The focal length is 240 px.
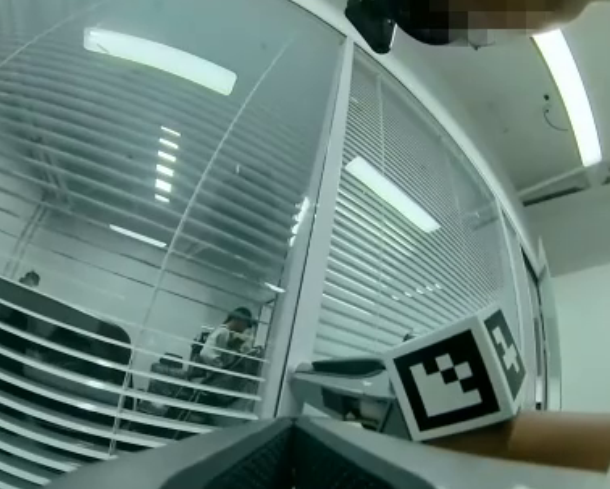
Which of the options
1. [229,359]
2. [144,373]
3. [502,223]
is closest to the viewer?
[144,373]

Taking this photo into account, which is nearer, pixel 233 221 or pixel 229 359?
pixel 229 359

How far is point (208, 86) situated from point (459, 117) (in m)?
1.429

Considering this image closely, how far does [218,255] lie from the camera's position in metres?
0.299

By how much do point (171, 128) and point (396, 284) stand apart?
18.13 inches

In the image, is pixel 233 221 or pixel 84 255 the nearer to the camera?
pixel 84 255

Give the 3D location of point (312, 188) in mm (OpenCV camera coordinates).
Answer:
(12, -93, 407)

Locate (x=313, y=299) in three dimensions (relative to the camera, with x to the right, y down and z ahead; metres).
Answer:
(0.012, 0.071, 0.313)

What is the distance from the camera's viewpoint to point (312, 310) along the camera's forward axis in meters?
0.305

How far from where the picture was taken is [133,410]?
0.580 ft

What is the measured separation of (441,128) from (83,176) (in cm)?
122.1

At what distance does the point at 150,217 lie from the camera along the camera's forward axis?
27.3 centimetres

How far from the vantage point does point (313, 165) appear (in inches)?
17.48

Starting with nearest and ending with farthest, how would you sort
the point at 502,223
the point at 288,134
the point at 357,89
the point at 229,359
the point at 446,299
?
the point at 229,359 → the point at 288,134 → the point at 446,299 → the point at 357,89 → the point at 502,223

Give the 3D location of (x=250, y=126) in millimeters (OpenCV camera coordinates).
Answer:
(-90, -205, 411)

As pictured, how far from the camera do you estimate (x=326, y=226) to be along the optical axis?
1.226 feet

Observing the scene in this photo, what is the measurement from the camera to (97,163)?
25.4 cm

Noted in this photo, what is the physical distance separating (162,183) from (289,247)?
19.3 cm

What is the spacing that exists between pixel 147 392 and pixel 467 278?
0.790m

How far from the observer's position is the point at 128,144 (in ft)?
0.924

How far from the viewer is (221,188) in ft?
1.094

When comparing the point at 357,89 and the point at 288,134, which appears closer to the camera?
the point at 288,134

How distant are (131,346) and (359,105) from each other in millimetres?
735
